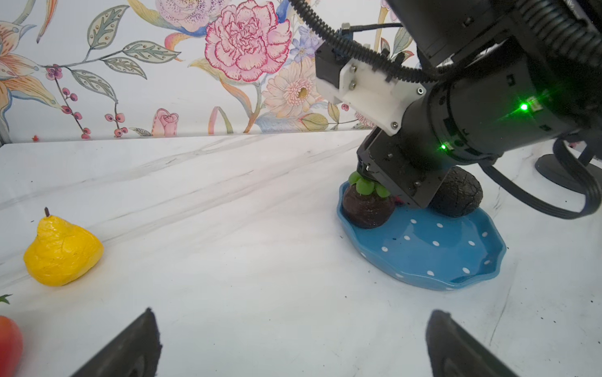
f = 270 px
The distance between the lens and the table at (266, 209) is 14 in.
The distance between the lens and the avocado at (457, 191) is 13 in.
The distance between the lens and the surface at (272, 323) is 10 in.
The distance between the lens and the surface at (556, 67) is 5 in.
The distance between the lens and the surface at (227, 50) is 19 in.
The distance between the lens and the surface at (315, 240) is 13 in.
